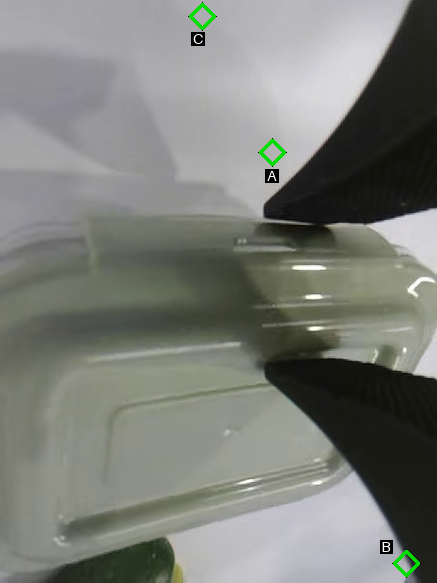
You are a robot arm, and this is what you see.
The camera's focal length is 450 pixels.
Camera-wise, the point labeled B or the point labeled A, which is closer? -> The nearer one is the point labeled A.
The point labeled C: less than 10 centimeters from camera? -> nope
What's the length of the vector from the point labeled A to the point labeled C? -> My estimate is 4.8 centimeters.
